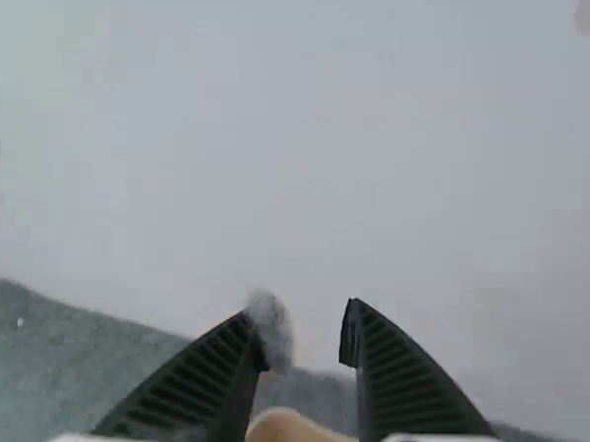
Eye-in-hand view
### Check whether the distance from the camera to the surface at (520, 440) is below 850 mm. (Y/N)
Y

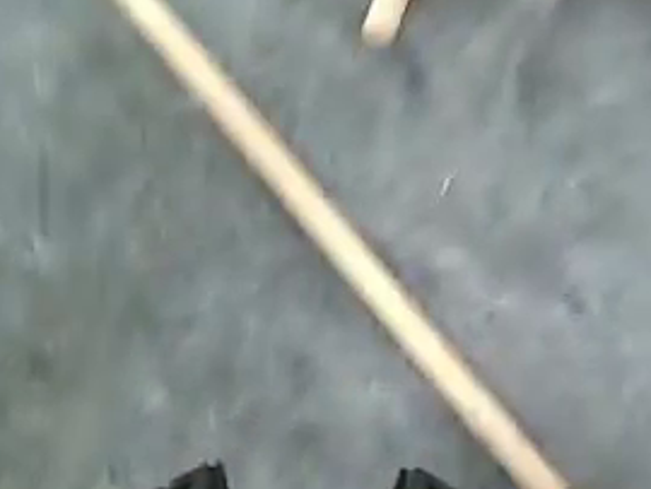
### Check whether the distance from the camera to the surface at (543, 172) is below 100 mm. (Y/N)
N

